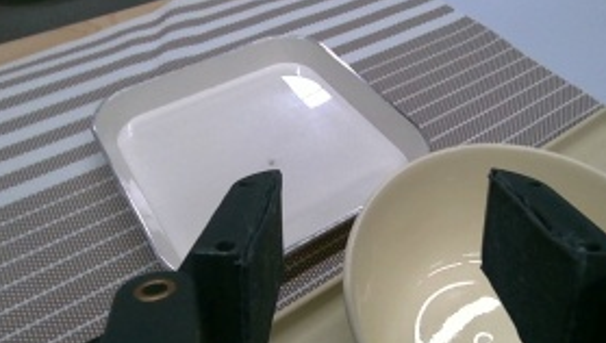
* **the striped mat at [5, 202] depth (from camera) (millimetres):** 254
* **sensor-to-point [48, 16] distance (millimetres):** 1539
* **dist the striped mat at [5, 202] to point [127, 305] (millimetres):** 228
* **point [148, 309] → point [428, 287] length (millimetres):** 170
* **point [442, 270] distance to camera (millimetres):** 217
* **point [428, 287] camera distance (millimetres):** 213
